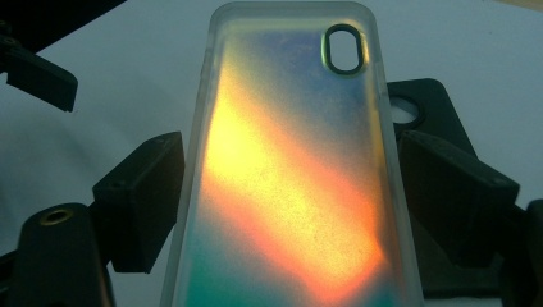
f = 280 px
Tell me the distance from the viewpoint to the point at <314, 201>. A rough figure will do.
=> 8 cm
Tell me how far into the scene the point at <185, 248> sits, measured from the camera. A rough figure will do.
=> 8 cm
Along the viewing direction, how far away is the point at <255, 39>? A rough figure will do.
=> 11 cm
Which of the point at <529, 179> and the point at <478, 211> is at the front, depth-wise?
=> The point at <478, 211>
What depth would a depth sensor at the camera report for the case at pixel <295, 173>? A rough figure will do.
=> 9 cm
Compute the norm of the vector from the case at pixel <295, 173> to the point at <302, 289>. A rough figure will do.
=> 3 cm
